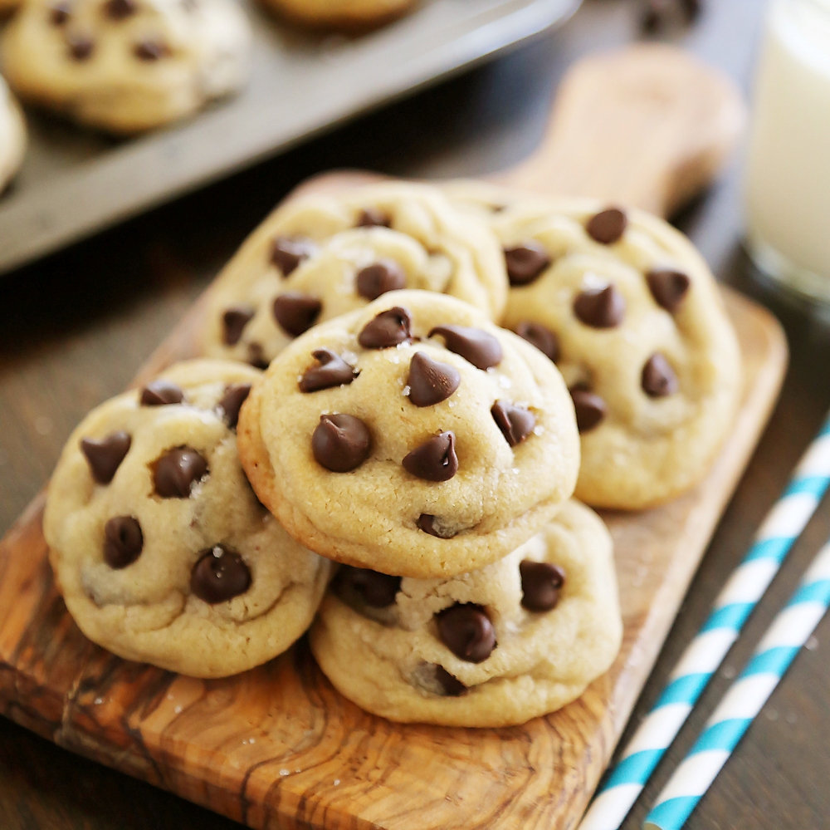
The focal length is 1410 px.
**What is the distance between the camera and point [368, 14]? Tell me briefly.**
Point [368, 14] sits about 413 millimeters away.

**depth check: the stack of cookies at pixel [403, 451] vs the wooden board handle, which is farther
Tell me briefly.**
It's the wooden board handle.

**In this picture, how far from the camera is the chocolate chip at pixel [471, 345]? Tell me briefly.**
Estimated at 253 millimeters.

**How big is the depth gap between point [823, 257] and point [475, 538]? Tell me briefly.**
Roughly 105 millimeters farther from the camera.

**What depth would a depth sensor at the camera report for point [568, 177]? Tell me briefly.**
Somewhere near 366 millimeters.

**How much is the distance from the chocolate chip at pixel [471, 345] to the wooden board handle at pixel [637, 130]? Tell me briefly.**
That's roughly 146 millimeters.

